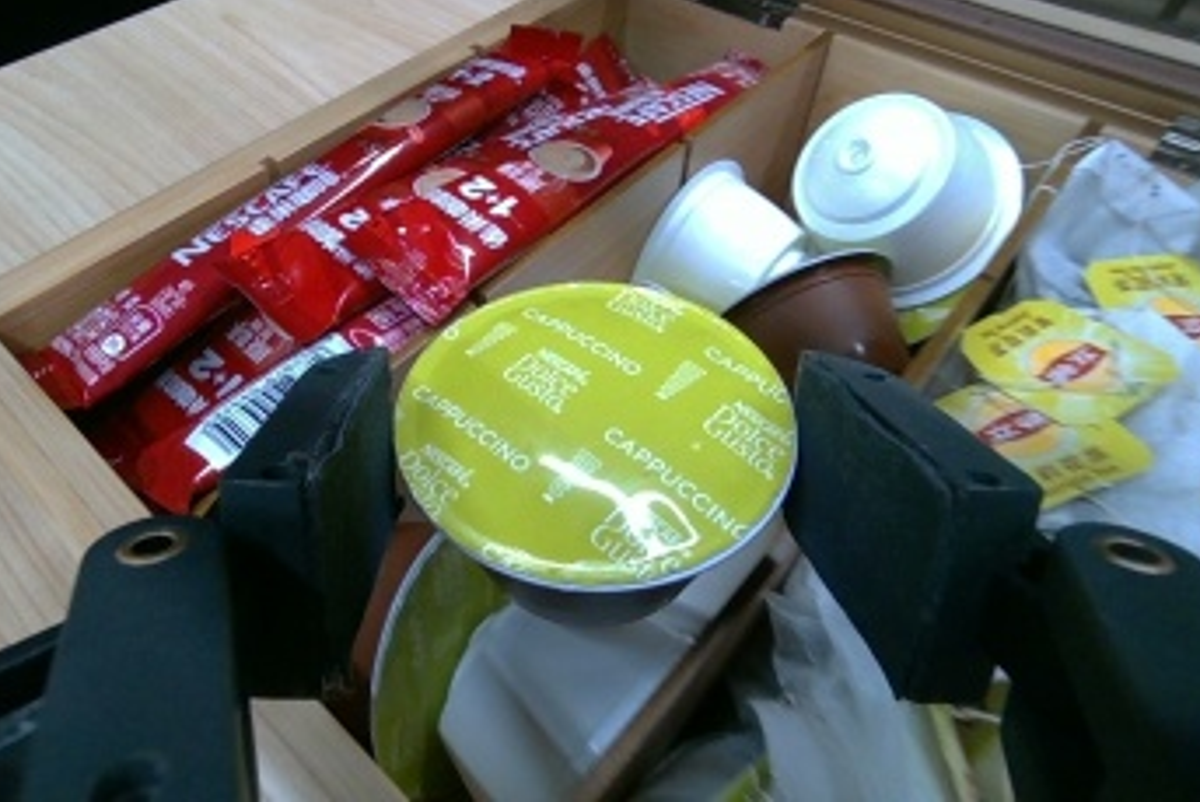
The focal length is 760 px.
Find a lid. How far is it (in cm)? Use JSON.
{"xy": [596, 411], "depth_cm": 8.7}
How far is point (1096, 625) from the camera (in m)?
0.056
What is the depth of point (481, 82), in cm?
18.8
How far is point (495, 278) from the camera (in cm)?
14.9
